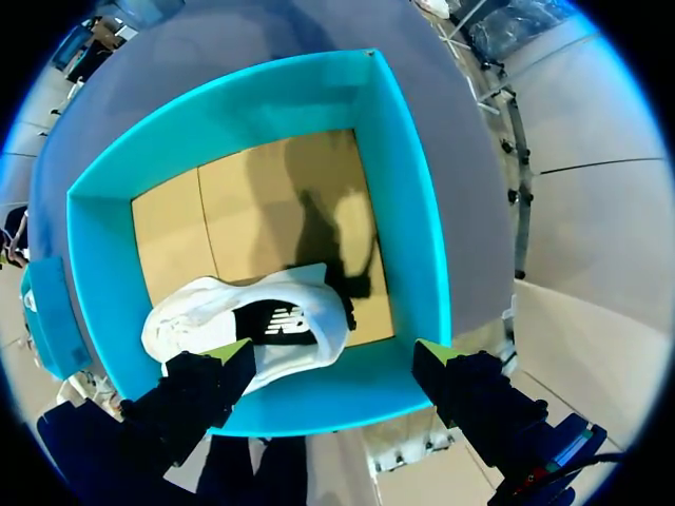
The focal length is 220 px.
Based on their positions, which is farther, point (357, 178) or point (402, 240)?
point (357, 178)

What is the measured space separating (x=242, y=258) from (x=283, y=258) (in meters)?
0.053

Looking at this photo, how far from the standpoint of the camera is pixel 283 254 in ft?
0.868

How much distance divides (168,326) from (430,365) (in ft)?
0.813

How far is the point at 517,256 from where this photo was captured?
1108 mm

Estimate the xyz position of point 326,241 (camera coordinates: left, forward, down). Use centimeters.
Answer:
(1.1, 26.6, -1.9)

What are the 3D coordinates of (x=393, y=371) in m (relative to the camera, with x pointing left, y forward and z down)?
(-0.062, 0.211, 0.121)

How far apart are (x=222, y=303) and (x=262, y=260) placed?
9.3cm

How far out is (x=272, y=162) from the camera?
252 millimetres

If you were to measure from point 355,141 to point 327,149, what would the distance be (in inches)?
1.48

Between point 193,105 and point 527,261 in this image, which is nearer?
point 193,105

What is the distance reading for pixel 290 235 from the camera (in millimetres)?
263

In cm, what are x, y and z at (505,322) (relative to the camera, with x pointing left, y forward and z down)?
(-121.2, 120.2, 45.5)

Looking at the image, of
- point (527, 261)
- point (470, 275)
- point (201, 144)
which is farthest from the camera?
point (527, 261)

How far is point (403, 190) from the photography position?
0.161m

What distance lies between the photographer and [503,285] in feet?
0.978

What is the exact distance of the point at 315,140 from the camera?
9.90 inches

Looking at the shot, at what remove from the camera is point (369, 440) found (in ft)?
4.043

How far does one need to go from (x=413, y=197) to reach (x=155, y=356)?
1.119 ft

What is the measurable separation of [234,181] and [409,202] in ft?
0.699

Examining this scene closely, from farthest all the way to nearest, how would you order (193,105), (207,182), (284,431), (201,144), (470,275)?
(470,275) > (207,182) > (201,144) > (284,431) > (193,105)

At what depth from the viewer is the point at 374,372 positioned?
21.7 cm

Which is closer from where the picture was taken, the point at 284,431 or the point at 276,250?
the point at 284,431
